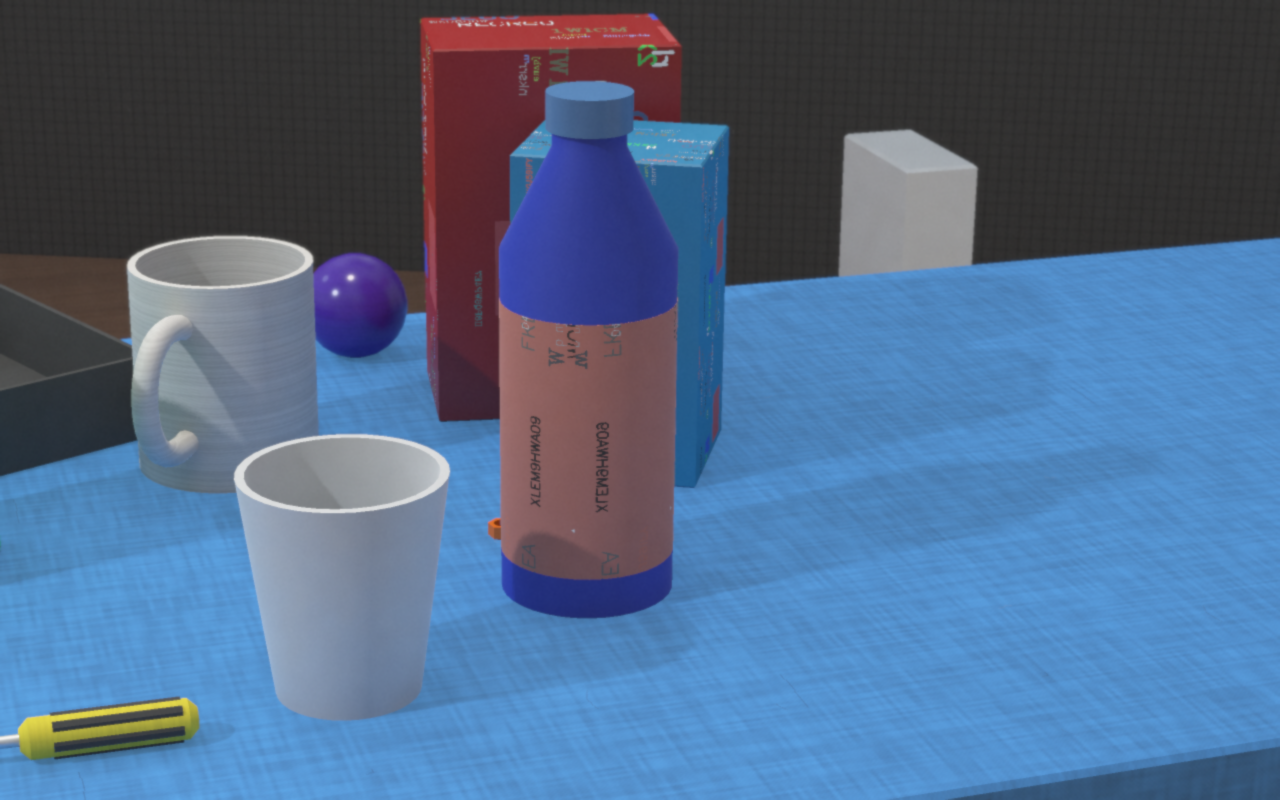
Calculate the distance from the ball @ (357, 305) to the mug @ (220, 356). Use centimeters.
=> 15.5
Calculate the distance from the surface at (403, 535) to the bottle @ (588, 371). Use centimeters.
=> 10.2
Calculate the distance from the cup @ (344, 567) to the surface at (1274, 20). Use centimeters.
=> 369.7
Calculate the distance from the surface at (290, 682) to the surface at (557, 78). Use centimeters.
=> 32.0
Calculate the distance from the surface at (296, 227) to the surface at (1209, 448). Use centimeters.
=> 359.7
Between the surface at (296, 227) and the cup @ (344, 567), what's closest to the camera?
=> cup @ (344, 567)
Depth order question: does the ball @ (357, 305) come after the bottle @ (588, 371) going away from the camera? Reply YES or NO.
=> YES
camera to the surface at (1209, 448) distance pls
Use centimeters.
=> 102.9
